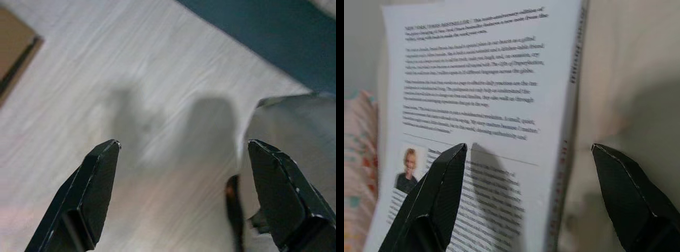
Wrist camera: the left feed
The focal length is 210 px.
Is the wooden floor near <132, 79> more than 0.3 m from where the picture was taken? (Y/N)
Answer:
Y.
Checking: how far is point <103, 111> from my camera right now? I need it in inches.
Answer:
18.7 in.
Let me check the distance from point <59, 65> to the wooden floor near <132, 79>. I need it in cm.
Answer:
17.4 cm.
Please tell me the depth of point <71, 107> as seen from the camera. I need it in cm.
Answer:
47.6 cm.
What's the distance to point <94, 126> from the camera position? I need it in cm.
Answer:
47.2 cm.
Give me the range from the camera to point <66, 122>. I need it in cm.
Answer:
47.3 cm.
